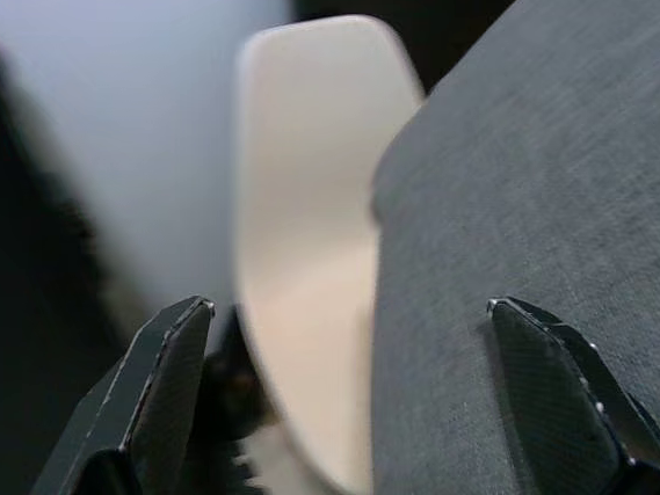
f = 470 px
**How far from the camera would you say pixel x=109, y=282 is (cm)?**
Roughly 82.3 cm.

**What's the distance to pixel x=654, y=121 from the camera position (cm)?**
Roughly 11.2 cm.

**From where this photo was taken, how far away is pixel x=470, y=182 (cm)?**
Roughly 16.6 cm.

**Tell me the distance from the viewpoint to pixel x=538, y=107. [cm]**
Roughly 15.1 cm.

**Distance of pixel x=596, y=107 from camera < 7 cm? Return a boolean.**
False

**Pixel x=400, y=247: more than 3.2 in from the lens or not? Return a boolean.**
True

